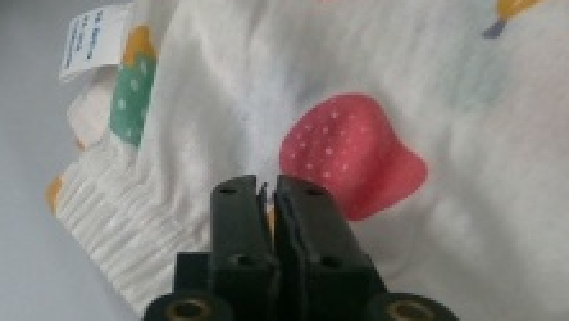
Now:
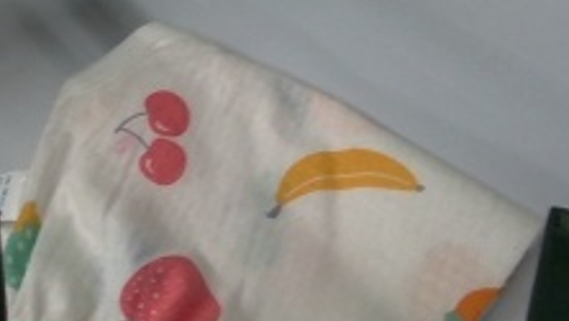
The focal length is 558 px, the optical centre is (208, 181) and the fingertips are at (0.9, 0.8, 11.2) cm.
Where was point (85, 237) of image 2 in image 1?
[219, 72]
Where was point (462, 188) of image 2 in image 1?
out of view
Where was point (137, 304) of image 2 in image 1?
[304, 163]
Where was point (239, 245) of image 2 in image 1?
[441, 78]
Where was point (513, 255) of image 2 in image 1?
out of view
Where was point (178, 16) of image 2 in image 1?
out of view
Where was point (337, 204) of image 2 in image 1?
out of view
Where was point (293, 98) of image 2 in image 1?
out of view
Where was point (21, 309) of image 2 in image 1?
[147, 174]
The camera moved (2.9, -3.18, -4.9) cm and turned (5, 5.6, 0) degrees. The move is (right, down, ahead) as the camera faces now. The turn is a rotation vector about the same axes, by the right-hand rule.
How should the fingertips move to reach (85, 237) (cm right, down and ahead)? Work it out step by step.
In image 1: (219, 72)
Lens distortion: small
Corrected for the turn = (219, 72) rotated by (-5, -5.6, 0) degrees = (165, 122)
Shift in y = 122 - 237 = -115 px
Pixels from centre = 122 - 181 = -59 px
Depth = (focal length * move down - pixels from centre * move ahead) / shift = (558 * (-3.18) - (-59) * (-4.9)) / (-115) = (-1774.44 - 289.1) / (-115) = -2063.54 / (-115) = 17.9 cm
Right of the camera = (x - centre x) * depth / focal length = (85 - 208) * 17.9 / 558 = -3.9 cm
Down from the camera = (y - centre y) * depth / focal length = (237 - 181) * 17.9 / 558 = 1.8 cm
Offset = (right, down, depth) - fingertips = (-3.9, 1.8, 17.9) - (0.9, 0.8, 11.2) = (-4.8, 1.0, 6.7) cm
Is that point where the fingertips would close? no
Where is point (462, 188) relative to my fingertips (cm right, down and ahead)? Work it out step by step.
In image 1: out of view, so can't triangulate
Depth ≈ 15.1 cm
Right of the camera = (x - centre x) * depth / focal length = (462 - 208) * 15.1 / 558 = 6.9 cm
Down from the camera = (y - centre y) * depth / focal length = (188 - 181) * 15.1 / 558 = 0.2 cm
Offset = (right, down, depth) - fingertips = (6.9, 0.2, 15.1) - (0.9, 0.8, 11.2) = (6.0, -0.6, 3.9) cm
Is that point where the fingertips would close? no
